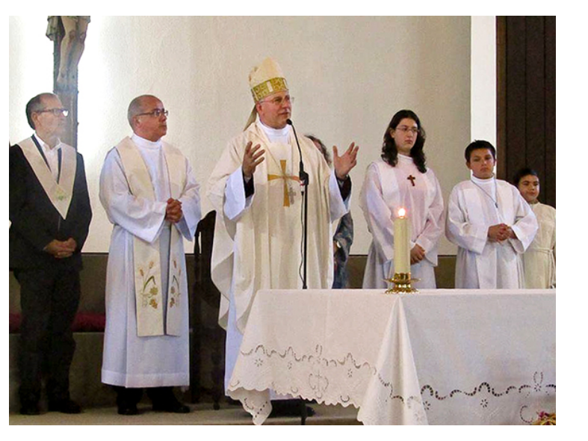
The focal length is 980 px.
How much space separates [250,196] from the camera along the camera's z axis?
5416 mm

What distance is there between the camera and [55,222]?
589 centimetres

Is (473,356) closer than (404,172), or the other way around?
(473,356)

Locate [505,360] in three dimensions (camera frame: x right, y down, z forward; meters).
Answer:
(0.67, 0.45, 3.12)

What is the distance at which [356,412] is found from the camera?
5.68 meters

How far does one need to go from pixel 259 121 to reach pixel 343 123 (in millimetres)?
3235

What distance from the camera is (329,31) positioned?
9.07 metres

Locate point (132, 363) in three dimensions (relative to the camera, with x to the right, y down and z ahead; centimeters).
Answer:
(-95, 84, 572)

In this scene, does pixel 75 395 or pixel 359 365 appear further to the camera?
pixel 75 395

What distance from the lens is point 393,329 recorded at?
300cm

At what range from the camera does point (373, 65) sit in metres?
9.13

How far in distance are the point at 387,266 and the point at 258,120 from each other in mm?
1237

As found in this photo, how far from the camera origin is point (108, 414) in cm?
576

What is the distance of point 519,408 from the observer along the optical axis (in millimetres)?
3124

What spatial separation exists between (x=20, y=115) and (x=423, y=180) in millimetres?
3574

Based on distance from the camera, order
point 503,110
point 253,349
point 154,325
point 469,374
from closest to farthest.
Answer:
point 469,374 < point 253,349 < point 154,325 < point 503,110

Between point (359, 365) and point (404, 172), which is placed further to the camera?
point (404, 172)

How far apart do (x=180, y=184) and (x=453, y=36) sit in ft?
13.3

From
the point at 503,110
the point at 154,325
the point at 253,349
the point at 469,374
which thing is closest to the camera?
the point at 469,374

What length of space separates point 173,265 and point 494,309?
3168mm

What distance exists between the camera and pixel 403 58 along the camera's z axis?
9.18 meters

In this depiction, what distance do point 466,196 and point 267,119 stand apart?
159cm

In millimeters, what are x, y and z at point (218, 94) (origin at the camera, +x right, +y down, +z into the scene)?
(-673, -1123, 8727)
